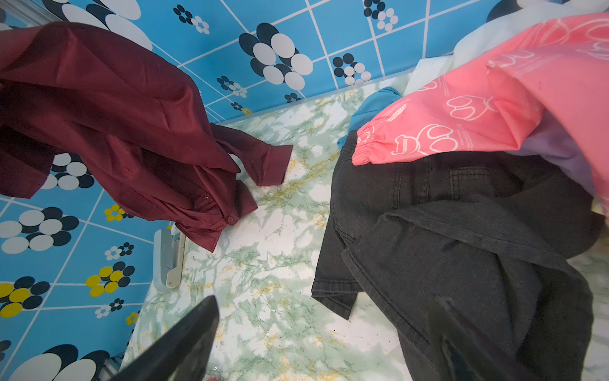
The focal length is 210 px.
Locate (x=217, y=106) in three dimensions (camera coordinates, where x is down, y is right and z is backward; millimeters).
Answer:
(-254, -349, -730)

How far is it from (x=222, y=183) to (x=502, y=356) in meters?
0.43

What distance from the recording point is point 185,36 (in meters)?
0.51

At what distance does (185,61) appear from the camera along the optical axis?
57.9cm

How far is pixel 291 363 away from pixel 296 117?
47.9 cm

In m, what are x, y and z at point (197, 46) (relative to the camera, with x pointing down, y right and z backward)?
(-0.323, -0.301, -0.527)

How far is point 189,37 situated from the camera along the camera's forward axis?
51.0cm

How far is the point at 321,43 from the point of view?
0.46 metres

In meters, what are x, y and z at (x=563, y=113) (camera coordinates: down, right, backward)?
(-0.051, 0.184, -0.160)

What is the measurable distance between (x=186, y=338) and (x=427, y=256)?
0.24m

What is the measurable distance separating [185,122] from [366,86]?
364 mm

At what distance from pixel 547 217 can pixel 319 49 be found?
0.46 metres

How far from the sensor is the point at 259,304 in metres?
0.41

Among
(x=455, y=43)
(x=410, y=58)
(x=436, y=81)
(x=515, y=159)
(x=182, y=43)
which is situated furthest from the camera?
(x=182, y=43)

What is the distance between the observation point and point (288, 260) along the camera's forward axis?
41.5 cm

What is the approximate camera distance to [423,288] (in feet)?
0.76

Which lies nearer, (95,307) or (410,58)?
(410,58)

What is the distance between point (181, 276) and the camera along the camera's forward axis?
0.56 metres

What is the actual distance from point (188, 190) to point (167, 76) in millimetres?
217

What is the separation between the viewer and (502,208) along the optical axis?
211 mm

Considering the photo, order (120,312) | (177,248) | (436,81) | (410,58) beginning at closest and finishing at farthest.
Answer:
(436,81), (410,58), (177,248), (120,312)

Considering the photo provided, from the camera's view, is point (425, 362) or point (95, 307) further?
point (95, 307)
